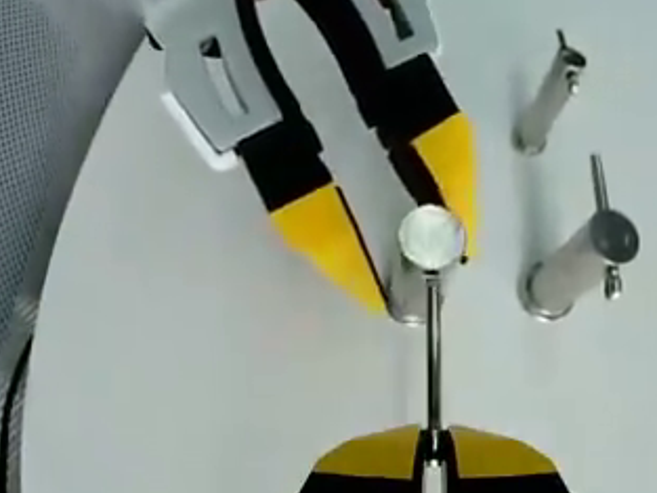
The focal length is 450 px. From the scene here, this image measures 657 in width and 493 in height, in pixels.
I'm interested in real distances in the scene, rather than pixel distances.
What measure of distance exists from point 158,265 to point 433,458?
0.477 feet

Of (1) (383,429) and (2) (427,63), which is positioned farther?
(1) (383,429)

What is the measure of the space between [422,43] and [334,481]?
0.12m

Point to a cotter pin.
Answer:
(435, 347)

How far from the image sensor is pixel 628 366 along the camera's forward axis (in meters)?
0.16

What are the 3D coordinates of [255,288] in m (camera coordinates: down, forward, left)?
(0.018, 0.187, 0.031)

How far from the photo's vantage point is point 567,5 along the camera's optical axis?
24.8 centimetres

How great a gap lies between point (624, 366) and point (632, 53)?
0.21 m

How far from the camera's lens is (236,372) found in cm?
17.4

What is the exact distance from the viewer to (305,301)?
18.3 cm

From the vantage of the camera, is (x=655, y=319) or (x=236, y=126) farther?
(x=655, y=319)

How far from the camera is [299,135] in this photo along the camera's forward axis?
122 millimetres

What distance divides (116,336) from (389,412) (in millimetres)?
124

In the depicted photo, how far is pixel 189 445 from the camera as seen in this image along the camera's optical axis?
0.539ft

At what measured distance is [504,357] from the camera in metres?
0.17

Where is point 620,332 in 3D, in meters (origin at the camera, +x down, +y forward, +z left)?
(0.040, 0.164, -0.127)

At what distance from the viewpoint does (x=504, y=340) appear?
169 mm

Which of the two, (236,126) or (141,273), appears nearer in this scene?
(236,126)
